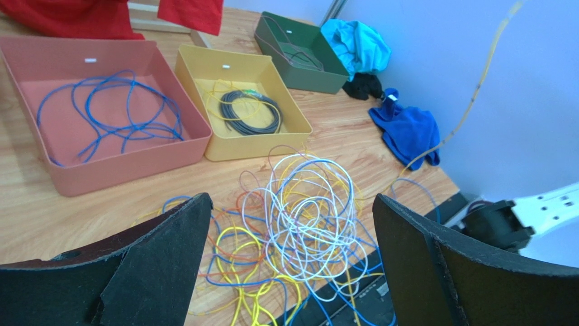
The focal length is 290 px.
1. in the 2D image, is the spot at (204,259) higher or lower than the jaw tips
lower
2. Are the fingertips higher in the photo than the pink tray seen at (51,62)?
no
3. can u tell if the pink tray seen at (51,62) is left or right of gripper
left
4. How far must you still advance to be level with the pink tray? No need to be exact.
271 millimeters
